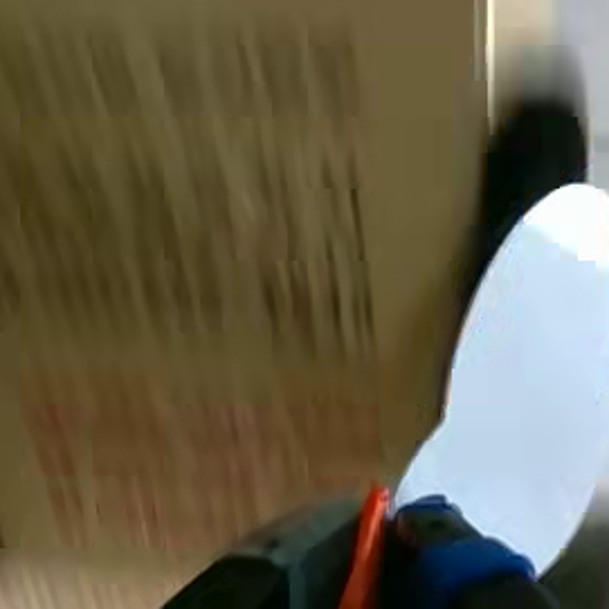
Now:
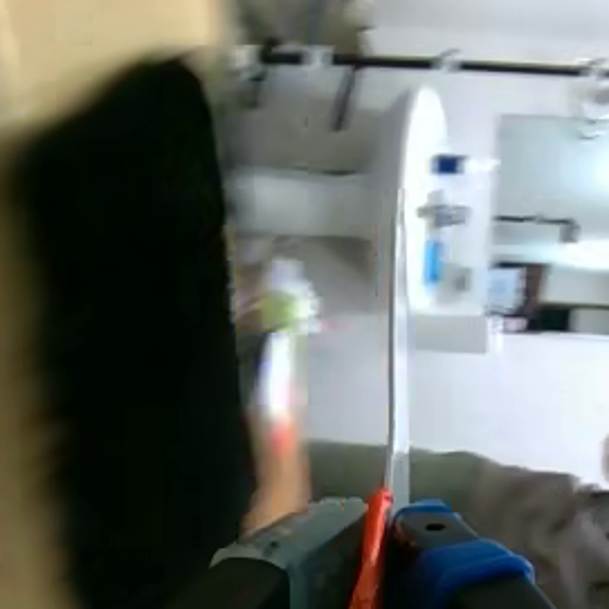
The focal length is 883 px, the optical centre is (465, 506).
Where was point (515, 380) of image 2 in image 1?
out of view
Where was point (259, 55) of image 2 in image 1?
hidden
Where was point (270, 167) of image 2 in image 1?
hidden
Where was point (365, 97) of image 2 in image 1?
hidden
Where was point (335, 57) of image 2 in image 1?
hidden
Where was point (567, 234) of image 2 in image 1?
out of view
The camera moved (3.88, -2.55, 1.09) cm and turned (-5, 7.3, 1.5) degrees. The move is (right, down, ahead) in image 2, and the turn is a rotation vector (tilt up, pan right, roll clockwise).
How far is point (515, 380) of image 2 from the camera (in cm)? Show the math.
In image 1: out of view, so can't triangulate
Depth ~ 237.9 cm
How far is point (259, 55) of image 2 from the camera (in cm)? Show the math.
In image 1: hidden, so can't triangulate
Depth ~ 163.4 cm
